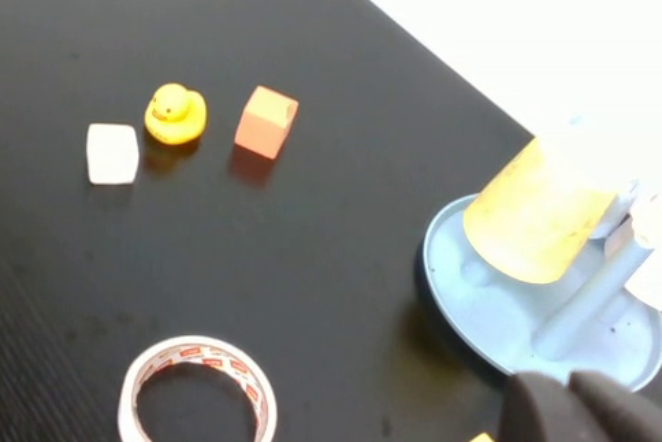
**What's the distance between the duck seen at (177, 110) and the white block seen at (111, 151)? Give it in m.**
0.060 m

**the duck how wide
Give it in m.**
0.044 m

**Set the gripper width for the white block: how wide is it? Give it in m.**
0.037 m

